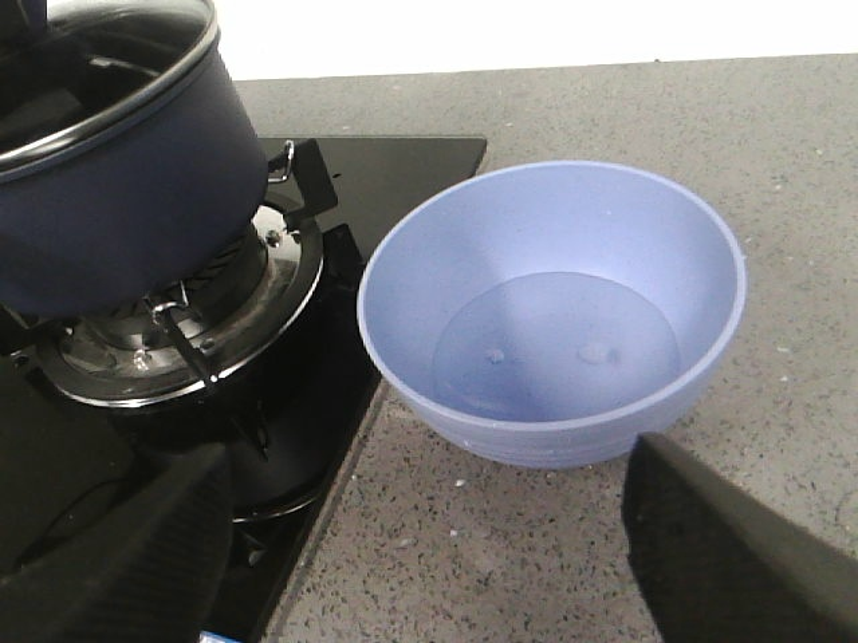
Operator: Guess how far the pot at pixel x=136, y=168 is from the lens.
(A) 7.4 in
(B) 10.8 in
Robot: B
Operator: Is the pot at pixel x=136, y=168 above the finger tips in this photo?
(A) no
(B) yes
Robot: B
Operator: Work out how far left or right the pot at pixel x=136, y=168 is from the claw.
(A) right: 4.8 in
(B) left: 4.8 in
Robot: B
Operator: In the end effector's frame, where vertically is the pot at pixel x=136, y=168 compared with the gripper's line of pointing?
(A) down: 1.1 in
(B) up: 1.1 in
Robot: B
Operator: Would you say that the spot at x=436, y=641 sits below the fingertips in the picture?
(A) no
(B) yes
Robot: B
